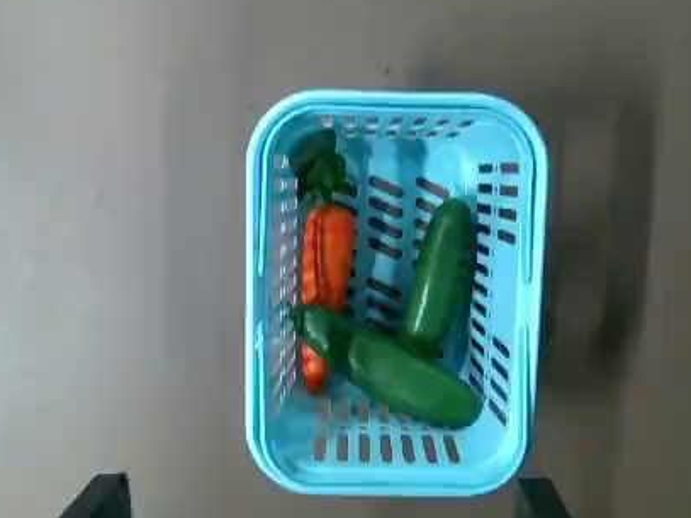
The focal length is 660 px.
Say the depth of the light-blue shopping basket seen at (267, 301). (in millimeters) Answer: 449 millimeters.
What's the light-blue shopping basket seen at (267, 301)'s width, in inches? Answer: 7.8 inches.
